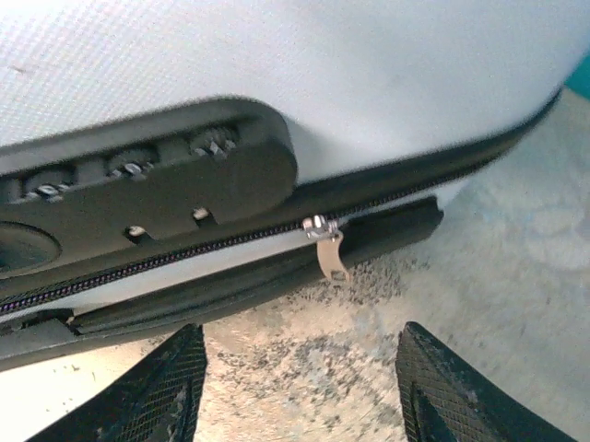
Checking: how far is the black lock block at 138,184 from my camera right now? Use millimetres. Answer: ~72 mm
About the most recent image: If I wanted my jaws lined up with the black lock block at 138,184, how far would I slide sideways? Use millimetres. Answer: Left: 33 mm
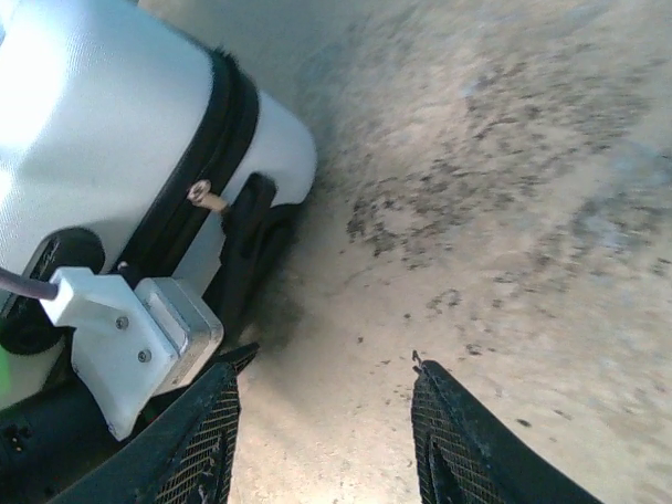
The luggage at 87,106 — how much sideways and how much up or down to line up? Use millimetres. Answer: Left: 114 mm, then up: 33 mm
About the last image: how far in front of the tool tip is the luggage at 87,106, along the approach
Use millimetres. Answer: ~140 mm
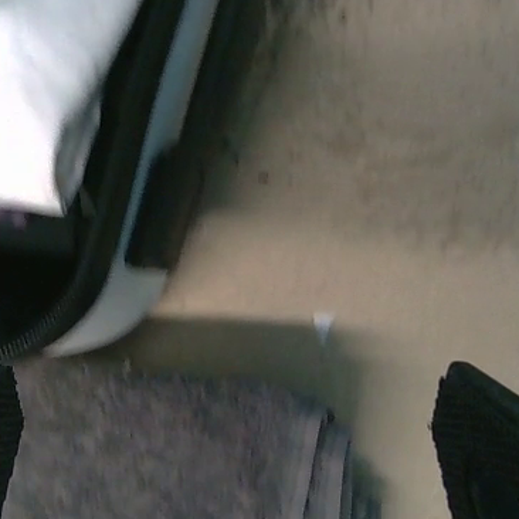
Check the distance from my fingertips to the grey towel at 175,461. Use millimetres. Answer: ~142 mm
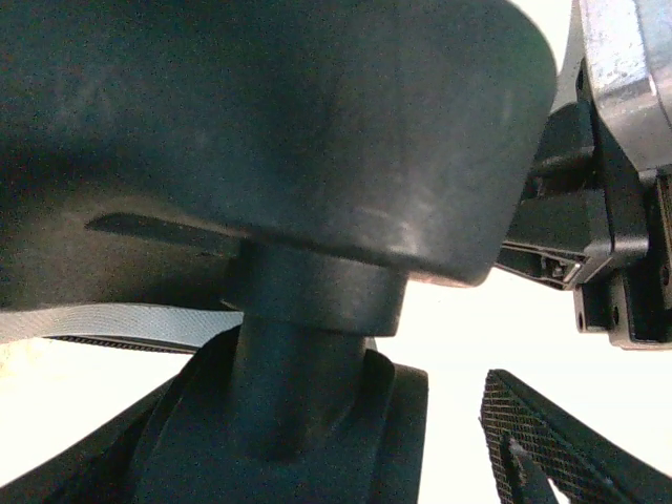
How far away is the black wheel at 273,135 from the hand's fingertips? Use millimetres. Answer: ~64 mm
